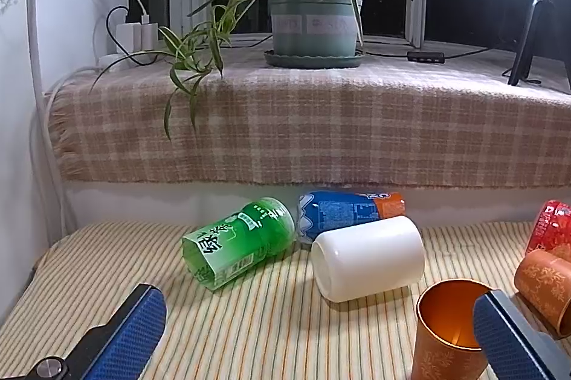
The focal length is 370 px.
In image coordinates where x increases rightward, what sign, positive or negative, does the horizontal displacement from the green bottle at pixel 218,251 to the copper cup at pixel 450,363 have?
Positive.

Would pushing the copper cup at pixel 450,363 away from the green bottle at pixel 218,251 send it rightward in this image?
Yes.

A scan reads the image's pixels row by row starting from the bottom. Which does it reach first, the green bottle at pixel 218,251 or the copper cup at pixel 450,363?
The copper cup.

